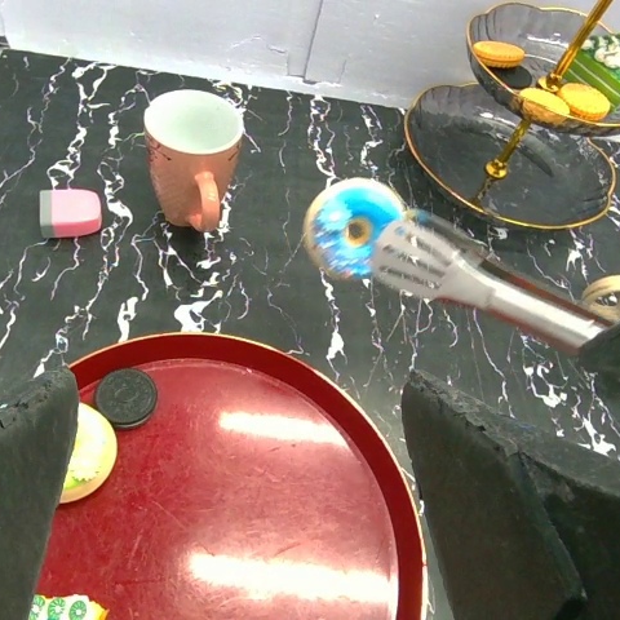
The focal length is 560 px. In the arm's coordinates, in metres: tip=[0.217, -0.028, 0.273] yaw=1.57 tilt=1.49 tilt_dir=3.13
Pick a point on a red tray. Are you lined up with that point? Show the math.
Red tray: pixel (247, 522)
Going straight down, the gripper lands at: (187, 570)
Error right in the image ≈ 0.039 m
Error up in the image ≈ 0.032 m
Image right, in the arm's axes = (cos(yaw), sin(yaw)) = (cos(1.57), sin(1.57)) = (0.001, 1.000)
Image up, in the arm's axes = (-sin(yaw), cos(yaw)) = (-1.000, 0.001)
Move = error right × image right + error up × image up = 0.039 × (0.001, 1.000) + 0.032 × (-1.000, 0.001) = (-0.032, 0.039) m
Goal = tip + move = (0.217, -0.028) + (-0.032, 0.039) = (0.185, 0.011) m
Distance to move = √((-0.032)² + 0.039²) = 0.050 m
Lined up (within 0.02 m)? 0.050 ≥ 0.02, so no
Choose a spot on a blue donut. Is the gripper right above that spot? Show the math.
Blue donut: pixel (358, 203)
Going straight down, the gripper lands at: (187, 570)
Error right in the image ≈ 0.095 m
Error up in the image ≈ 0.205 m
Image right, in the arm's axes = (cos(yaw), sin(yaw)) = (cos(1.57), sin(1.57)) = (0.001, 1.000)
Image up, in the arm's axes = (-sin(yaw), cos(yaw)) = (-1.000, 0.001)
Move = error right × image right + error up × image up = 0.095 × (0.001, 1.000) + 0.205 × (-1.000, 0.001) = (-0.205, 0.095) m
Goal = tip + move = (0.217, -0.028) + (-0.205, 0.095) = (0.012, 0.067) m
Distance to move = √((-0.205)² + 0.095²) = 0.226 m
Lined up (within 0.02 m)? 0.226 ≥ 0.02, so no
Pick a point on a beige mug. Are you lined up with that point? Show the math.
Beige mug: pixel (194, 128)
Going straight down, the gripper lands at: (187, 570)
Error right in the image ≈ -0.019 m
Error up in the image ≈ 0.317 m
Image right, in the arm's axes = (cos(yaw), sin(yaw)) = (cos(1.57), sin(1.57)) = (0.001, 1.000)
Image up, in the arm's axes = (-sin(yaw), cos(yaw)) = (-1.000, 0.001)
Move = error right × image right + error up × image up = -0.019 × (0.001, 1.000) + 0.317 × (-1.000, 0.001) = (-0.317, -0.019) m
Goal = tip + move = (0.217, -0.028) + (-0.317, -0.019) = (-0.100, -0.047) m
Distance to move = √((-0.317)² + (-0.019)²) = 0.318 m
Lined up (within 0.02 m)? 0.318 ≥ 0.02, so no
